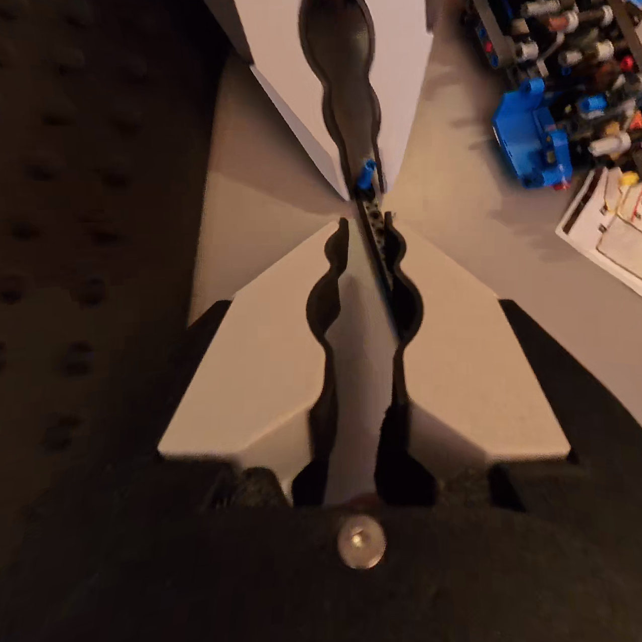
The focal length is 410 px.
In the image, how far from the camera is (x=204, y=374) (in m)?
0.08

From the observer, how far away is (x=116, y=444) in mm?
72

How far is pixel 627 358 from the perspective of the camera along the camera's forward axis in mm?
179

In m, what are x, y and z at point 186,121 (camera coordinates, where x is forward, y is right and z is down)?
(0.160, -0.053, -0.082)

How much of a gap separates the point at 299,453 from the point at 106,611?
32mm

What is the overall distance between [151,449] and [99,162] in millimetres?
124

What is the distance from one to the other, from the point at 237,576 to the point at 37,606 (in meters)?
0.02

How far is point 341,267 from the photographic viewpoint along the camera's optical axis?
4.94 inches

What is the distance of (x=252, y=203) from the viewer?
0.569 ft

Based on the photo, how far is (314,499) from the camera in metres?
0.16

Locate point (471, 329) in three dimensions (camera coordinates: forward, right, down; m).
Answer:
(0.085, 0.033, 0.001)

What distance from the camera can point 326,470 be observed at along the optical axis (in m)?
0.16

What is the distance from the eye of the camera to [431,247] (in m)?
0.11

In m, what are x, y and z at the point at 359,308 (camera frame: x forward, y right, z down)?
(0.172, 0.018, -0.008)

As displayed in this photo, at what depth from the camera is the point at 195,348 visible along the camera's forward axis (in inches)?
3.40
